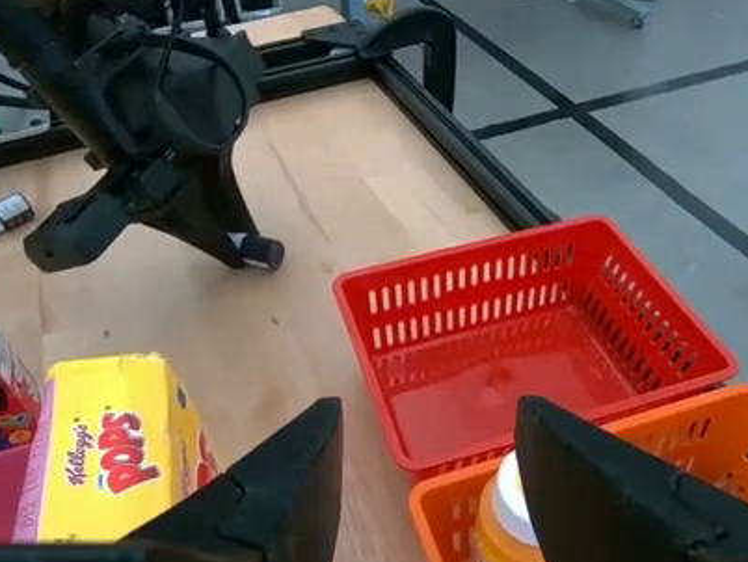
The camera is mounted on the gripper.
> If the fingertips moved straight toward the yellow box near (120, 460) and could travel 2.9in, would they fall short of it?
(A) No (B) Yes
(B) Yes
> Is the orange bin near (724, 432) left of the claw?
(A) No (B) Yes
(A) No
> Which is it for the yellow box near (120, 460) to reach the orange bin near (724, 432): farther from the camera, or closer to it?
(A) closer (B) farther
(B) farther
